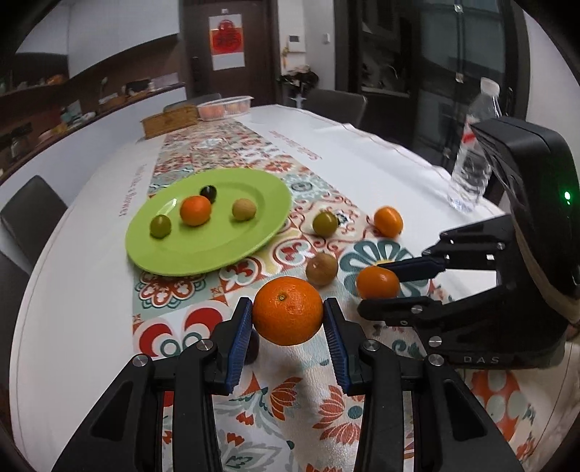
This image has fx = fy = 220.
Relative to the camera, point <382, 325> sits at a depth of 0.163 m.
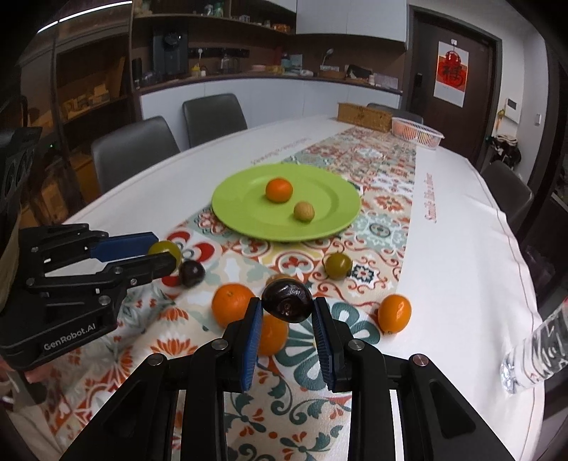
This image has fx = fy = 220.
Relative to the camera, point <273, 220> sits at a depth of 0.290 m.
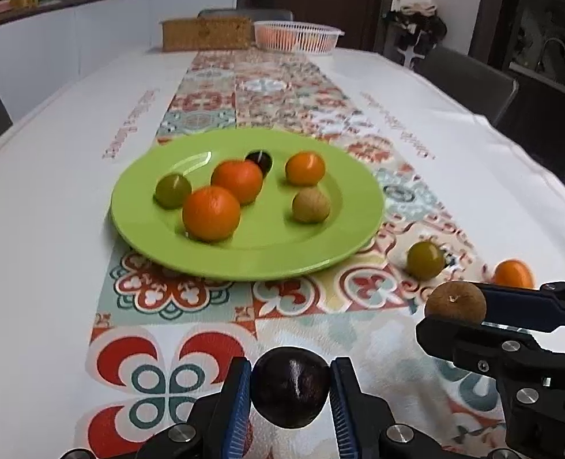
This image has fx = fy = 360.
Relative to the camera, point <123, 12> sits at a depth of 1.523 m.
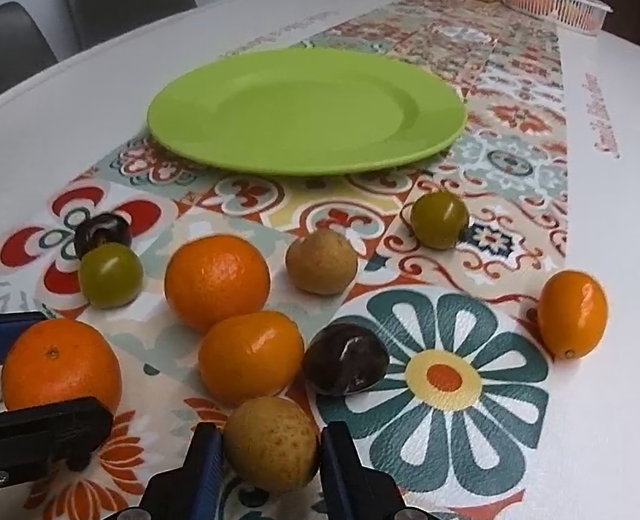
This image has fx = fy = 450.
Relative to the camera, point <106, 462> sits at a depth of 0.130 m.
